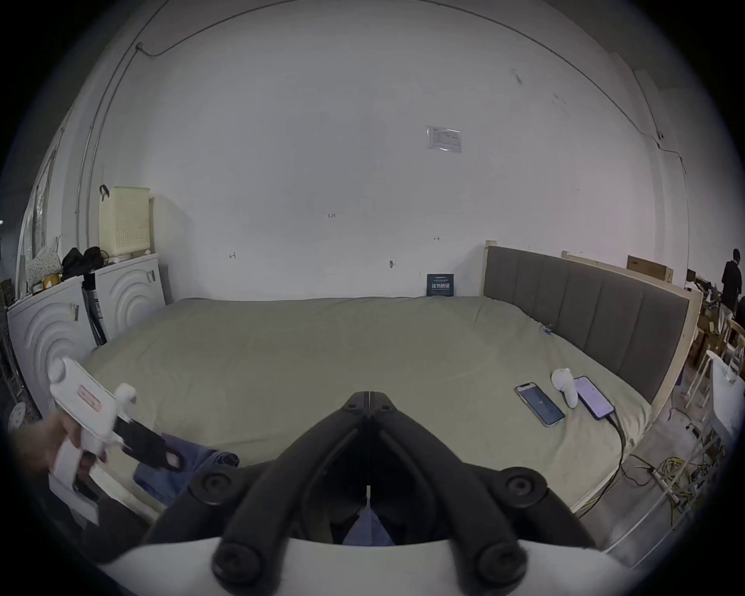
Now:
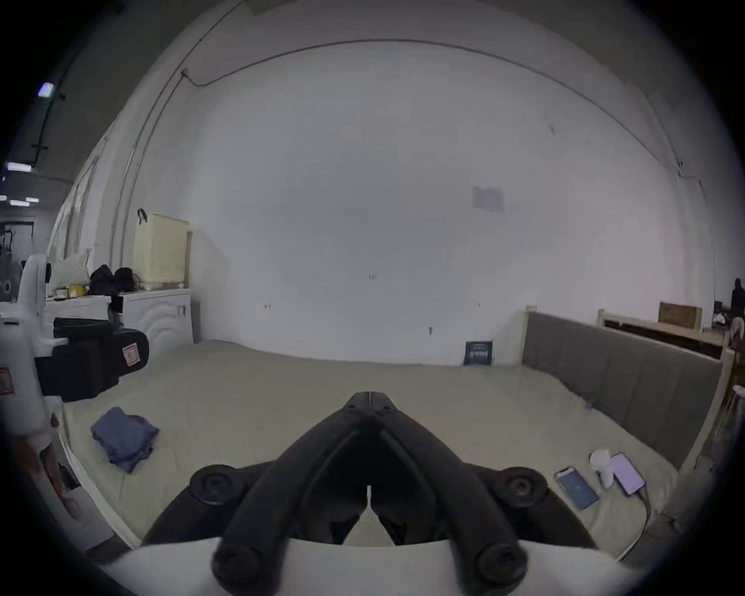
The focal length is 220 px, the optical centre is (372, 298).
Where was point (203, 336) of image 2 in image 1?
[174, 297]
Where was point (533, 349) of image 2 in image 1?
[492, 280]
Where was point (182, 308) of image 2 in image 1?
[151, 273]
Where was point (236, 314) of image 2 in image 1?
[202, 269]
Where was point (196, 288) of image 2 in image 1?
[162, 251]
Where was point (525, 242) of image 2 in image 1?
[484, 180]
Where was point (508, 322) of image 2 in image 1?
[467, 256]
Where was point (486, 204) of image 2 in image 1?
[443, 143]
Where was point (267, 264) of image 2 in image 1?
[228, 215]
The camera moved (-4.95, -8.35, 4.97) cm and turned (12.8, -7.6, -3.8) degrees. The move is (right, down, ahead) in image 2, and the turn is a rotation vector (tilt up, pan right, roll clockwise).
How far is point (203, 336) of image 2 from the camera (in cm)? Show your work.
Match in image 1: (174, 297)
Lens distortion: too large to triangulate
Depth by eye ≈ 130.7 cm
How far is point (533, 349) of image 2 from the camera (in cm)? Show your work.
Match in image 1: (492, 280)
Lens distortion: too large to triangulate
Depth by eye ≈ 97.6 cm
